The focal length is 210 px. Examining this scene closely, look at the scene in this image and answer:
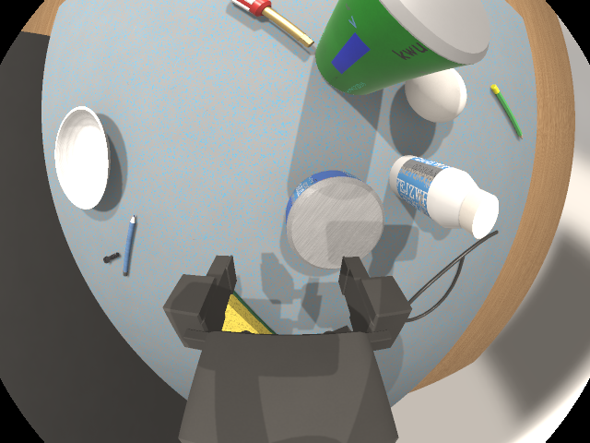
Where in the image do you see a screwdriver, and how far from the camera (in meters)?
[265, 9], 0.103 meters

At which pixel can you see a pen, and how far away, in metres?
[128, 245], 0.189 metres

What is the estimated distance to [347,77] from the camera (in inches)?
4.46

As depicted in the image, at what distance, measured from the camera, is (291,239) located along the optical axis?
0.544 feet

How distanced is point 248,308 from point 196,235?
109 millimetres

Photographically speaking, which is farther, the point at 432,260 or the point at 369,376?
the point at 432,260

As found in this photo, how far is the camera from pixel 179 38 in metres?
0.115

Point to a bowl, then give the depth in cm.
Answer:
(82,157), 14.2 cm

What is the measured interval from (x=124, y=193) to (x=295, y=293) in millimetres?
226

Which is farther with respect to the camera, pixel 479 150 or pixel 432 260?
pixel 432 260

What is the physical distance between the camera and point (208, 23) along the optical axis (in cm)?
11.3

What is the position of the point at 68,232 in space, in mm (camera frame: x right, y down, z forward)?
(-346, 16, 181)

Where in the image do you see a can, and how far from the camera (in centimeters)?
(333, 219), 16.0 centimeters

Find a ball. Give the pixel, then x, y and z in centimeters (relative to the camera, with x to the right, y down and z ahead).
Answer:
[437, 95], at (10.5, -9.3, 10.8)

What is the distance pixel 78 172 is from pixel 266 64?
24.7 centimetres

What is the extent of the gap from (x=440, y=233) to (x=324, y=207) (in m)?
0.173

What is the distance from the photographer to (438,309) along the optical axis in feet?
0.936

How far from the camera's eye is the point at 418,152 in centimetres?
17.5

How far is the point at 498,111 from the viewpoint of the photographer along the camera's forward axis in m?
0.150

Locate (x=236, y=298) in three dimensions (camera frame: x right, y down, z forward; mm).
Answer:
(-68, 89, 223)

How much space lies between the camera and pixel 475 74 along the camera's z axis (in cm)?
13.4

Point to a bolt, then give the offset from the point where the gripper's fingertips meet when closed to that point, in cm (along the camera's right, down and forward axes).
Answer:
[110, 257], offset (-23.8, 1.5, 5.4)

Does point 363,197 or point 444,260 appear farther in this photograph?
point 444,260
